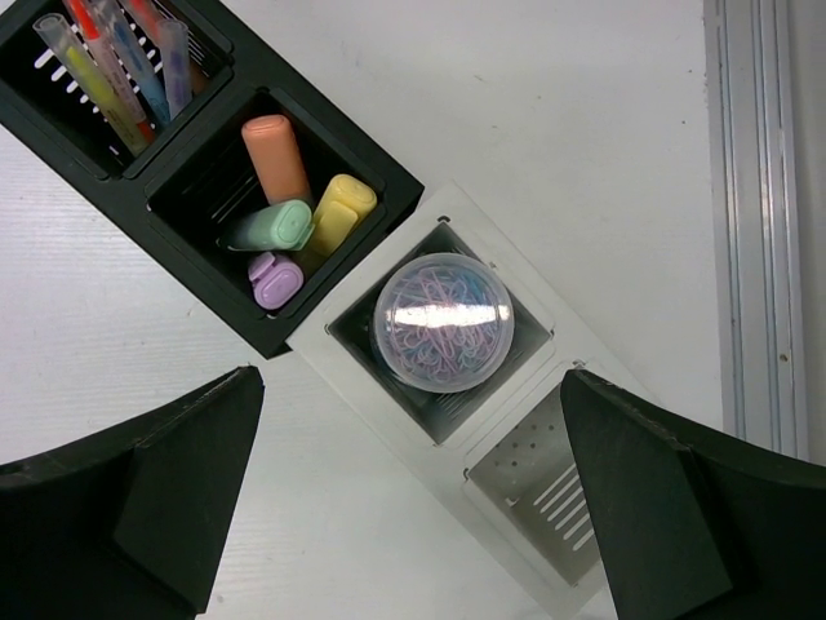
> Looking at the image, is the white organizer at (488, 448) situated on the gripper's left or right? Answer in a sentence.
I'm going with right.
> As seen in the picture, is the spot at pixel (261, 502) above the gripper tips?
No.
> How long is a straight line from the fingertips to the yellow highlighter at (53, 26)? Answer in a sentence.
The gap is 22.9 cm.
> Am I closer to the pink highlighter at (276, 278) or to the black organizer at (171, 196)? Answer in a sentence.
It's the pink highlighter.
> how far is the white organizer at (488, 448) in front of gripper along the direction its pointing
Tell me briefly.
Around 2.2 cm to go.
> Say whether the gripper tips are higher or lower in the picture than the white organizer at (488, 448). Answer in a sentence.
In the picture, the gripper tips appear higher than the white organizer at (488, 448).
